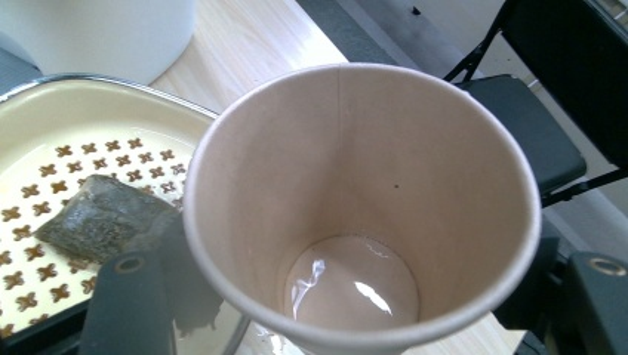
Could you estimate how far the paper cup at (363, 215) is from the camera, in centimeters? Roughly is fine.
It's about 14 centimeters away.
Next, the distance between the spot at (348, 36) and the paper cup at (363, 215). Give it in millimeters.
roughly 1600 millimeters
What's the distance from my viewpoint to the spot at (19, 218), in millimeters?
It's 148 millimeters away.
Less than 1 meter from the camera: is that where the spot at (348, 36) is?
nope
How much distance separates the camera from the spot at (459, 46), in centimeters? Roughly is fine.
138 centimeters or so.
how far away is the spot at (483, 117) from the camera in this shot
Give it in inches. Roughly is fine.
Roughly 3 inches from the viewpoint.
